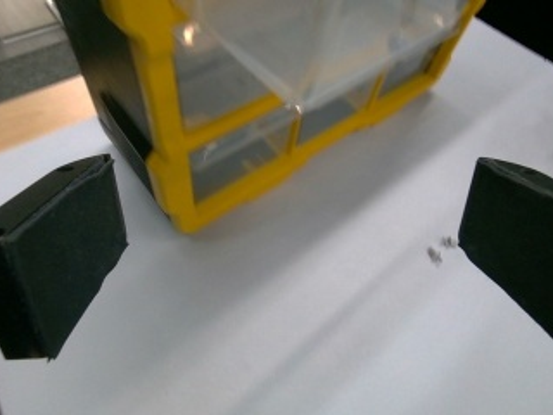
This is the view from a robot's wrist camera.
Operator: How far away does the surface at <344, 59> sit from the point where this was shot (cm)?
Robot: About 14.8 cm from the camera.
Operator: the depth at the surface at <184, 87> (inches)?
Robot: Roughly 8.8 in from the viewpoint.
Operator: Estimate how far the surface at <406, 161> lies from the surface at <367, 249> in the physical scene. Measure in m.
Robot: Estimated: 0.133 m.
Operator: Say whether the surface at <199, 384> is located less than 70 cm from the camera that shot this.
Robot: yep
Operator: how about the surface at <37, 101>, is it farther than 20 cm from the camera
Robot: yep
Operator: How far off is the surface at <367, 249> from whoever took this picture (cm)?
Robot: I'd say 36.3 cm.
